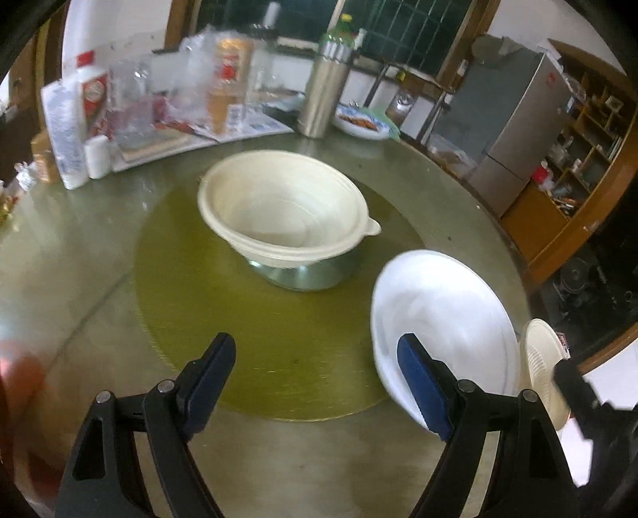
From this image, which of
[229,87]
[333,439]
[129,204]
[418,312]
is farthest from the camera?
[229,87]

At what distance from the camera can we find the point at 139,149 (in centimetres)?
24.9

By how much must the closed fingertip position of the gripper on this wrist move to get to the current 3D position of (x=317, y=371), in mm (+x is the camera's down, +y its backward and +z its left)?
(43, -46, -1)

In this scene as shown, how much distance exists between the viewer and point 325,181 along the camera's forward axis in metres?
0.247

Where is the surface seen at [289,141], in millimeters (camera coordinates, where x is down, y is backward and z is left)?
(-225, -386, 47)

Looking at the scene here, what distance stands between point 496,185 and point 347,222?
5.283 ft

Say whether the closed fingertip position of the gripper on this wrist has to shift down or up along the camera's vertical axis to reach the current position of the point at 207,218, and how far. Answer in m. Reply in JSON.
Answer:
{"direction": "up", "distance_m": 0.071}

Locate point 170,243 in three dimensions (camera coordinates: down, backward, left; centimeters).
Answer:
(-2.5, -20.4, 13.8)

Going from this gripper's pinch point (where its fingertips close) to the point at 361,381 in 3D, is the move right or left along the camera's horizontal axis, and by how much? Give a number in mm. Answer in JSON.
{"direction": "right", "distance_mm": 36}

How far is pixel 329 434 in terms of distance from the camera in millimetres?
163

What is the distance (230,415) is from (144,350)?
0.289 ft

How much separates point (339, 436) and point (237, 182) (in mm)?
243

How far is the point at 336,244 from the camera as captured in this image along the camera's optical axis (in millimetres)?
177

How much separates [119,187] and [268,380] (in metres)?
0.310

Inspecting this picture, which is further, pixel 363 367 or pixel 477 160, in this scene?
pixel 477 160

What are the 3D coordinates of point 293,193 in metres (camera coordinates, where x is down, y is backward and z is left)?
(-0.083, -0.258, 0.025)

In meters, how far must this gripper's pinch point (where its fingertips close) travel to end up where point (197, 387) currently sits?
0.073

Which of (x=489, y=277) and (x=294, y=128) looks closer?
(x=489, y=277)

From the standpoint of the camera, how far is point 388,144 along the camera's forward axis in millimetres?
553

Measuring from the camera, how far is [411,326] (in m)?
0.191

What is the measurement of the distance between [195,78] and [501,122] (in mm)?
1459

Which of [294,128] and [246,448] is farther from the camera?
[294,128]

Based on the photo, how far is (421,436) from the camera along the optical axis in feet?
0.570

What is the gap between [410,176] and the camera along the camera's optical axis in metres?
0.464

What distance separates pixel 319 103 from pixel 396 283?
1.183ft

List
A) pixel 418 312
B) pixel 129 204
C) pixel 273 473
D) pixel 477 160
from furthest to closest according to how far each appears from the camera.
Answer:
pixel 477 160
pixel 129 204
pixel 418 312
pixel 273 473

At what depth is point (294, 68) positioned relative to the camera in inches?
42.67
